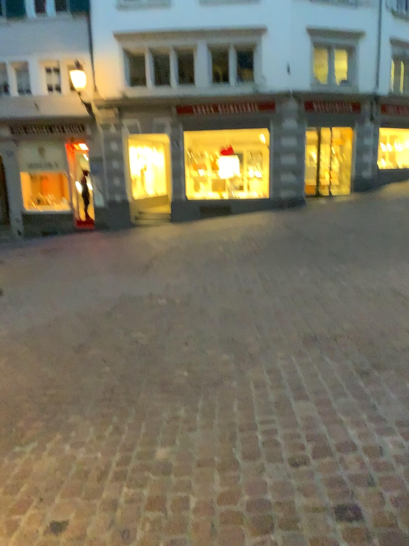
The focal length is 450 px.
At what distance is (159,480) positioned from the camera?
2033 mm

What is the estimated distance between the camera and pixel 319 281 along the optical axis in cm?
498

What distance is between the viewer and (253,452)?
212cm

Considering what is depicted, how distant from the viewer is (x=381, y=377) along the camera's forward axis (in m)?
2.64

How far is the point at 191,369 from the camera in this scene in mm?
3189

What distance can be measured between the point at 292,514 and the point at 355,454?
0.44m

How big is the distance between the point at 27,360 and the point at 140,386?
1353 millimetres

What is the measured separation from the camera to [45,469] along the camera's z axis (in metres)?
2.25

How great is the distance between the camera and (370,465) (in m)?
1.89

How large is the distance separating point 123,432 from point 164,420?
0.76 feet

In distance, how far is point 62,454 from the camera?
2.35 meters

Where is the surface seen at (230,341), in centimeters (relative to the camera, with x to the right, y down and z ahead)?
(21, 59, 362)

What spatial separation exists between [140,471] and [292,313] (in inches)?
90.6

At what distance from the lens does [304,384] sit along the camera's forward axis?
8.87 feet

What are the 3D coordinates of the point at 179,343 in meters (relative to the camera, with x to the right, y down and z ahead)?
(-0.20, 0.63, 3.74)

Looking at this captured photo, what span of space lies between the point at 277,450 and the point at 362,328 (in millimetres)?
1665

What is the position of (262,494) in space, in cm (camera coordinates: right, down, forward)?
(24, 92, 183)
